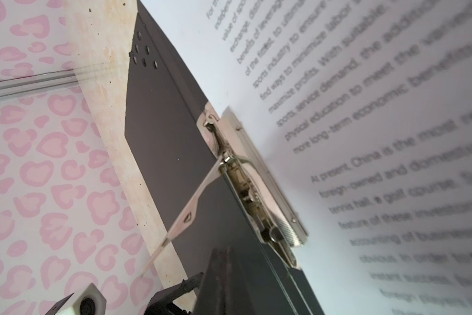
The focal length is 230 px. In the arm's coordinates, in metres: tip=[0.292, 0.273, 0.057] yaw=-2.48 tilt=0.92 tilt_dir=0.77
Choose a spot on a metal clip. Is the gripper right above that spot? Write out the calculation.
Metal clip: pixel (250, 187)
Where the gripper would land: (276, 216)
Gap right in the picture ≈ -0.018 m
Gap up in the picture ≈ 0.005 m
Picture right, in the arm's axes = (cos(yaw), sin(yaw)) = (cos(-2.48), sin(-2.48)) = (-0.789, -0.614)
Picture up, in the arm's axes = (-sin(yaw), cos(yaw)) = (0.614, -0.789)
Move = gap right × picture right + gap up × picture up = -0.018 × (-0.789, -0.614) + 0.005 × (0.614, -0.789) = (0.017, 0.007) m
Target = tip + move = (0.292, 0.273) + (0.017, 0.007) = (0.309, 0.280) m
Length of the move = √(0.017² + 0.007²) = 0.018 m
Lined up (within 0.02 m)? 0.018 < 0.02, so yes
